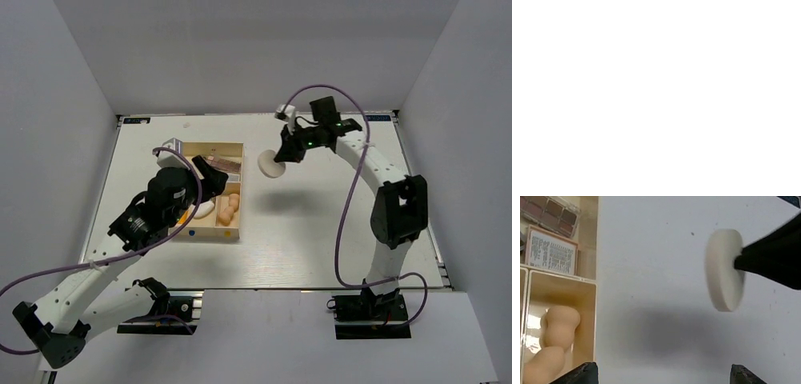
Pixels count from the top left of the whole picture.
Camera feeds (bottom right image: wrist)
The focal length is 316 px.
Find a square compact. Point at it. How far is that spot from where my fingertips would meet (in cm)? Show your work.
Where the fingertips would meet: pixel (662, 370), depth ~ 14.9 cm
Square compact: pixel (551, 251), depth ~ 38.8 cm
Forward = object depth - fingertip depth = 38.8 - 14.9 = 23.9 cm
Right of the fingertips ~ -14.6 cm
Down from the fingertips ~ -11.9 cm
Distance = sqrt(forward**2 + right**2 + down**2) = sqrt(23.9**2 + (-14.6)**2 + (-11.9)**2) = 30.4 cm
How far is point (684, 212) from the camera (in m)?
0.57
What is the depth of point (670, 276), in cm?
52.1
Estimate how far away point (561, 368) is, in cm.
36.0
